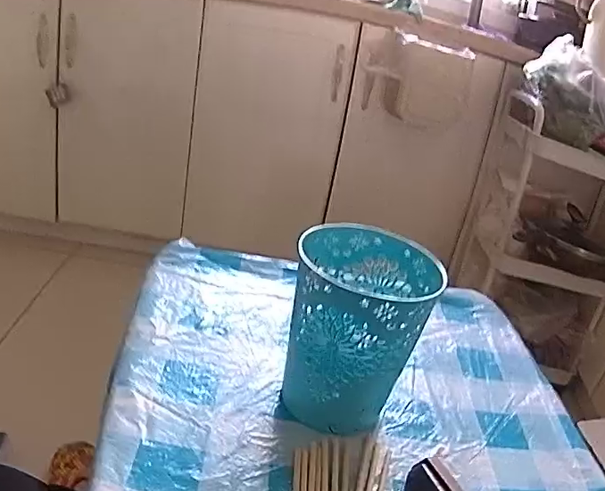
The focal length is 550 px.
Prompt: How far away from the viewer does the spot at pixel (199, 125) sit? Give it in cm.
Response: Roughly 134.3 cm

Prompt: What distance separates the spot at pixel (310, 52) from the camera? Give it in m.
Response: Roughly 1.258 m

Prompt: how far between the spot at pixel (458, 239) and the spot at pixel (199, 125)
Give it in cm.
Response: Roughly 73.5 cm

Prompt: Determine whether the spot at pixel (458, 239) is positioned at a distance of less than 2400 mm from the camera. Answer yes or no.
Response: Yes

